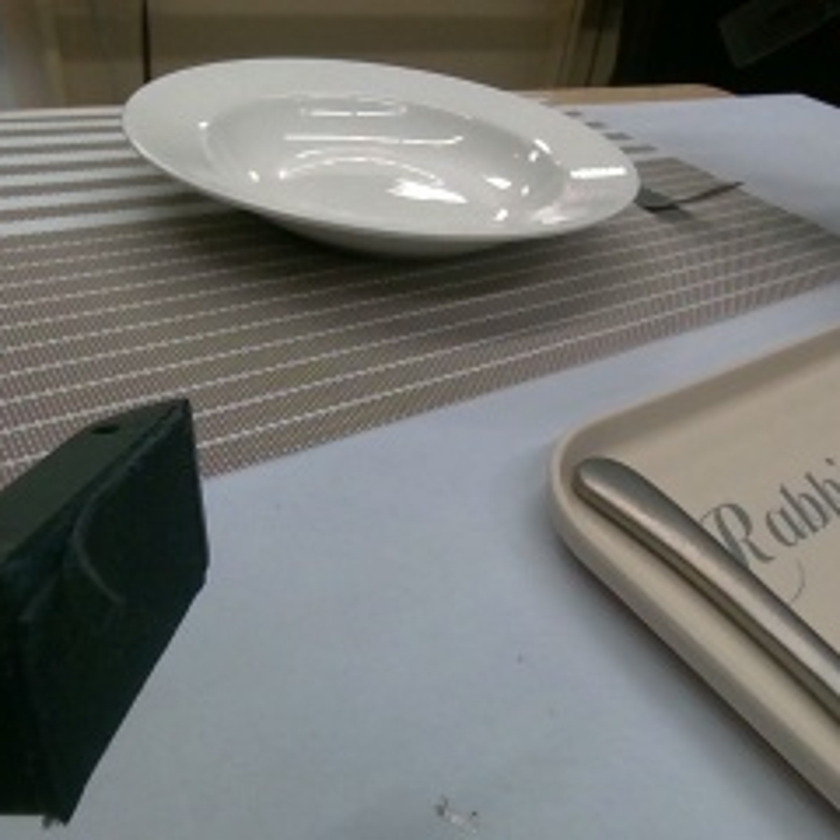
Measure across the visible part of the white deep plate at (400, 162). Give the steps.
True size ≈ 19.6 cm
Edge pixels: (125, 123), (631, 195)
Apparent size = √((631 - 125)² + (195 - 123)²) = 511 px
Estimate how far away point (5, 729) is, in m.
0.061
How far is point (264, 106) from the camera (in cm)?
35.4
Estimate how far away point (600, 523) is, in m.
0.196
